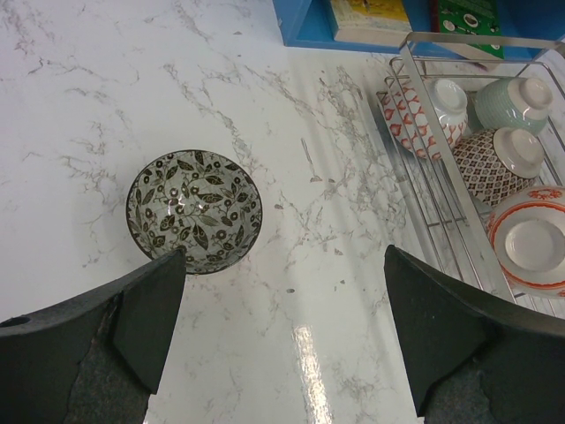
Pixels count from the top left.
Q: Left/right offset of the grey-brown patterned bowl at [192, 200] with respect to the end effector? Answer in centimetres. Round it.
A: left: 9 centimetres
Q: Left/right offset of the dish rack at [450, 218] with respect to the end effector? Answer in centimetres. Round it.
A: right: 22 centimetres
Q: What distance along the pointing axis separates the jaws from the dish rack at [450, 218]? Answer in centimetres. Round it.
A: 21 centimetres
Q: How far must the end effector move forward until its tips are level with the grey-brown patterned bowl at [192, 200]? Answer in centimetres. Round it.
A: 15 centimetres
